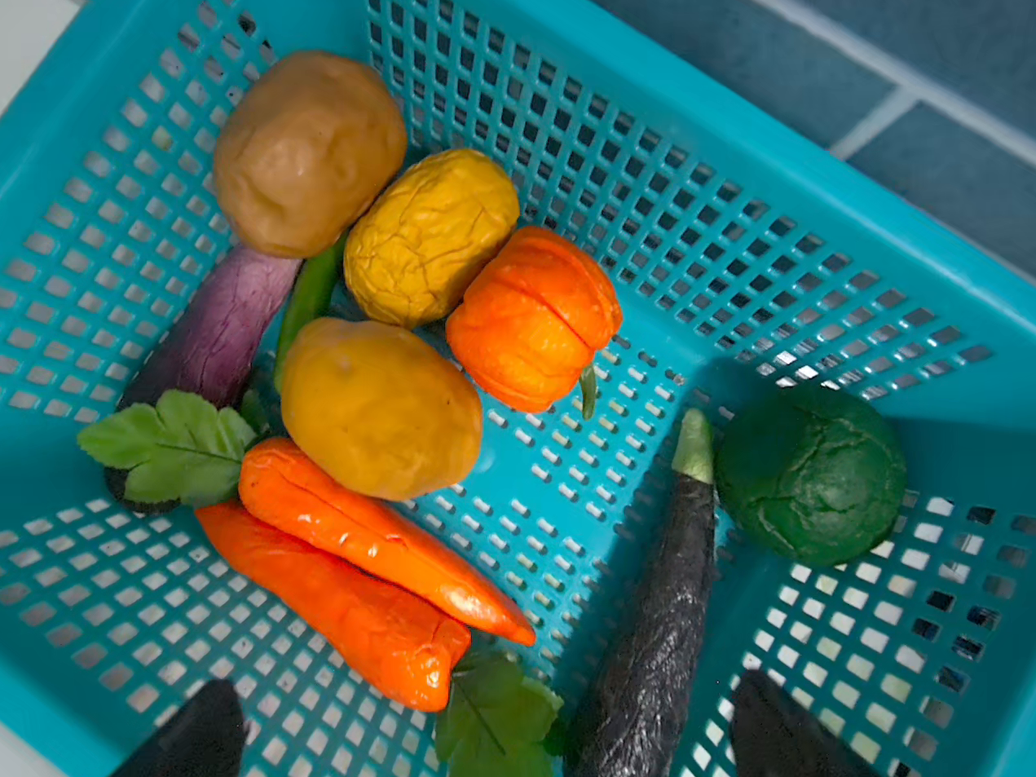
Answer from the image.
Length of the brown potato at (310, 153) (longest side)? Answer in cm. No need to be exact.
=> 8 cm
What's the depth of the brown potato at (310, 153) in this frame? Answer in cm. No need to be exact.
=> 20 cm
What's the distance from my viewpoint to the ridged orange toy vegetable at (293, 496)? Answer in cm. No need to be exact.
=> 23 cm
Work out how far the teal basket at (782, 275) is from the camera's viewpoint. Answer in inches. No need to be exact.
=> 8 in
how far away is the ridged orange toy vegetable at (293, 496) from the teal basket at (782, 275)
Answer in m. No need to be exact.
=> 0.21 m
